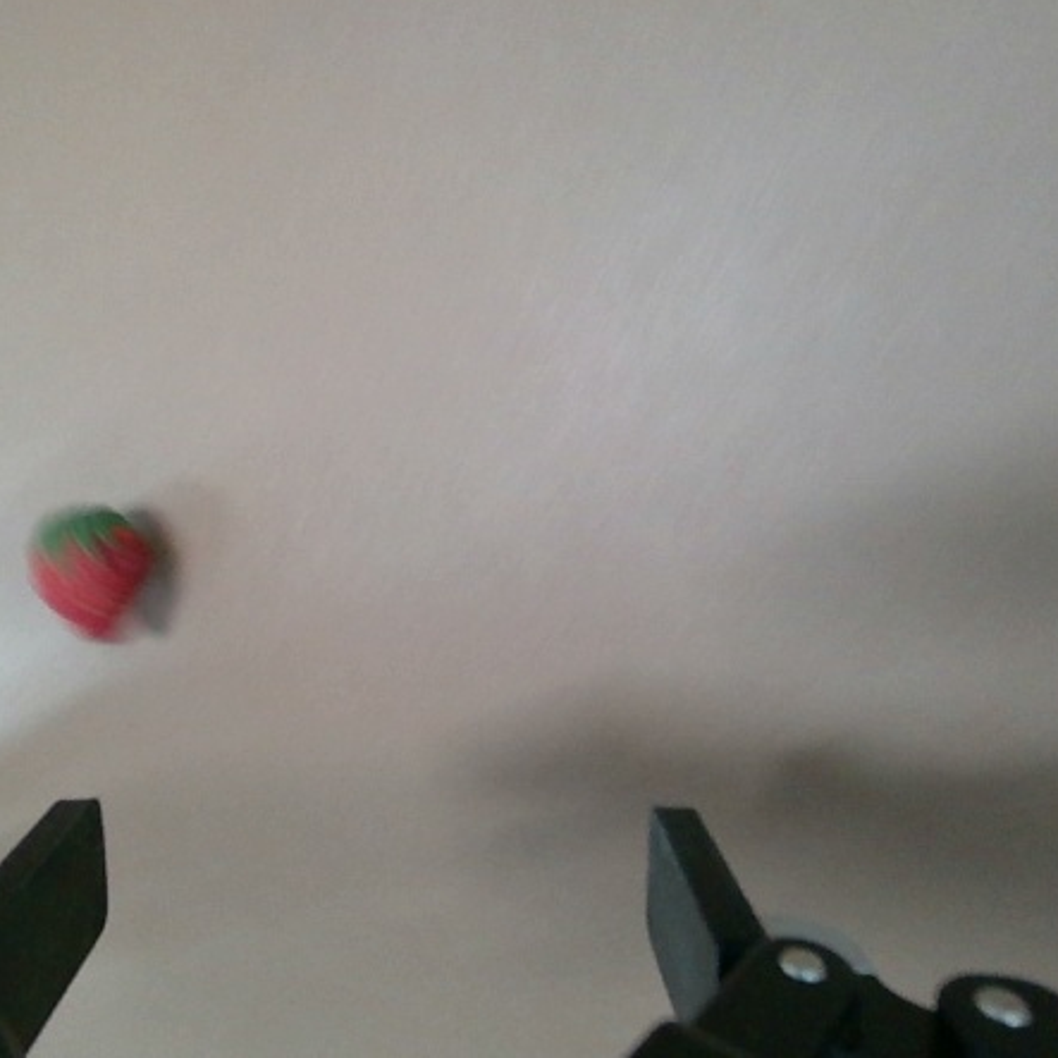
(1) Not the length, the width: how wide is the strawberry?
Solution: ~1.6 in
